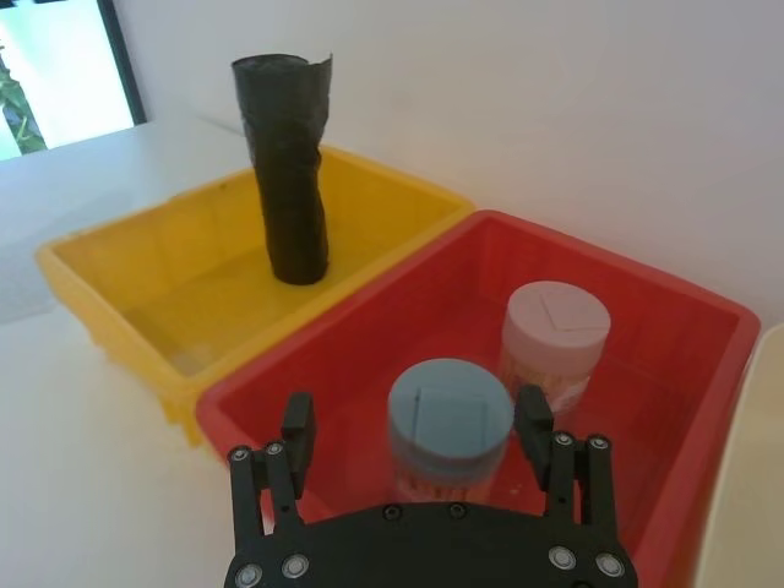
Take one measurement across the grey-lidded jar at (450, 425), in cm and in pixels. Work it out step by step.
Real span ≈ 5.3 cm
Opposite edges: (450, 358), (450, 486)
Apparent span = 486 - 358 = 128 px
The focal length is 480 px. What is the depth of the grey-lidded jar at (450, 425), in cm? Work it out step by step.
Depth = focal length · real span / apparent span = 480 · 5.3 / 128 = 19.9 cm
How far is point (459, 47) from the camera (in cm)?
35.1
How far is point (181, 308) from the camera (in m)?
0.373
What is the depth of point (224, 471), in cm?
25.8
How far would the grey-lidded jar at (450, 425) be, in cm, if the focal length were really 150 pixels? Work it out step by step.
Depth = focal length · real span / apparent span = 150 · 5.3 / 128 = 6.2 cm
